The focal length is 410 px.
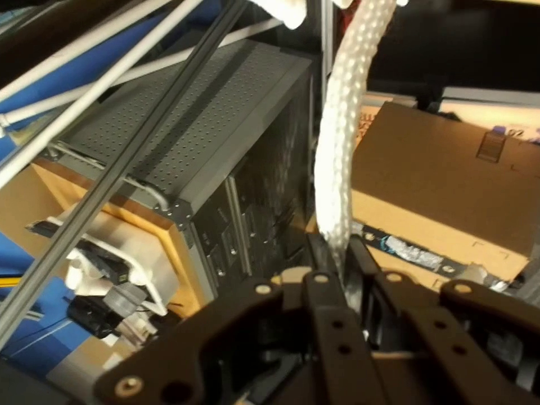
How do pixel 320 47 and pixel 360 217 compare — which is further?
pixel 320 47

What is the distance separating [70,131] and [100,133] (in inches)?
3.66

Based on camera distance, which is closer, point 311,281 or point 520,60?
point 311,281

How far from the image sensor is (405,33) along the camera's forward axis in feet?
3.409

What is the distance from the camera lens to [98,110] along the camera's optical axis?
1.246 m

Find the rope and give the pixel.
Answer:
[340, 129]

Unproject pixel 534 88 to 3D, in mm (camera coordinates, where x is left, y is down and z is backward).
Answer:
(-492, -212, -784)

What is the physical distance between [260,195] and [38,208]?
734 millimetres

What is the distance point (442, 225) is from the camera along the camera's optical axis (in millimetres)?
699

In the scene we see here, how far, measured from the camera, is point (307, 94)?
145.9 cm

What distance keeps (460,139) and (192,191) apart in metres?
0.617

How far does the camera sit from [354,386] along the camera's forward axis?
0.075m

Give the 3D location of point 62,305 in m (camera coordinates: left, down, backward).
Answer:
(0.945, 0.468, -1.856)

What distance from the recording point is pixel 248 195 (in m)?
1.294

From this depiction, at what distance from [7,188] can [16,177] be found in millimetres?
51

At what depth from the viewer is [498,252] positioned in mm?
679

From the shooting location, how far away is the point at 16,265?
1.572 metres

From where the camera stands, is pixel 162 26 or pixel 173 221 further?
pixel 162 26
